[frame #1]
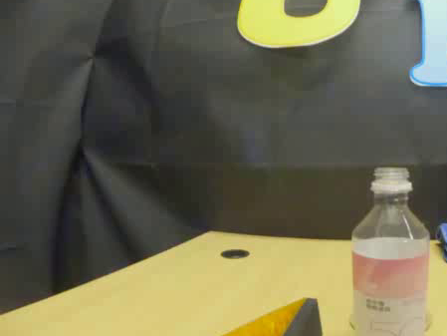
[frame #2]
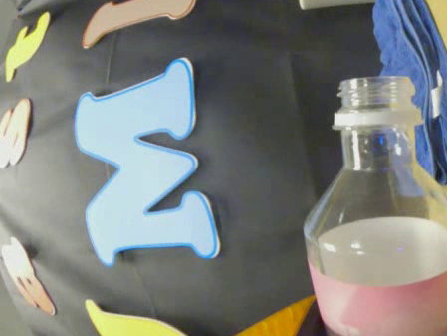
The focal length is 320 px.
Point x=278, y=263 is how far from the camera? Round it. Its depth is about 0.50 meters.
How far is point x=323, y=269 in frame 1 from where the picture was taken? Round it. Approximately 0.52 meters.
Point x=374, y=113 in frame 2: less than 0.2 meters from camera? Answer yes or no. Yes.
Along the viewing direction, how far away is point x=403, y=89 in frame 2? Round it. Roughly 0.09 meters.
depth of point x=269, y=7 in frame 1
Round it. That's 0.73 meters.
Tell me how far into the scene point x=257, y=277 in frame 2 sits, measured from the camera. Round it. Depth: 0.51 meters.
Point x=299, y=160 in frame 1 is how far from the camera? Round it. About 0.68 meters.
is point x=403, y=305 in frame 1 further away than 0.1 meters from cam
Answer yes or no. Yes.
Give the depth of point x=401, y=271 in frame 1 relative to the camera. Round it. Looks like 0.19 meters.
